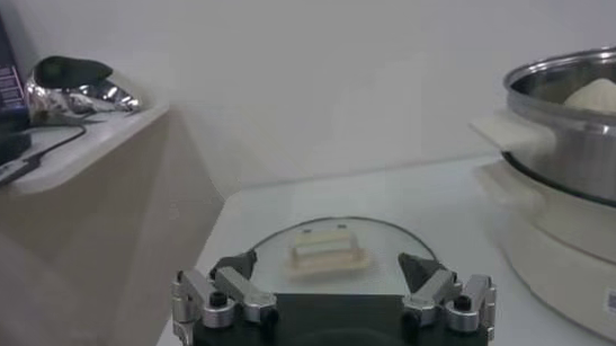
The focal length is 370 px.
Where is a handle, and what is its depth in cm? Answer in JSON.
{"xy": [510, 132], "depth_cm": 33.2}
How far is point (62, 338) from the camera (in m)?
0.972
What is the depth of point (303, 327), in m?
0.145
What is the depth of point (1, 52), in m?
0.649
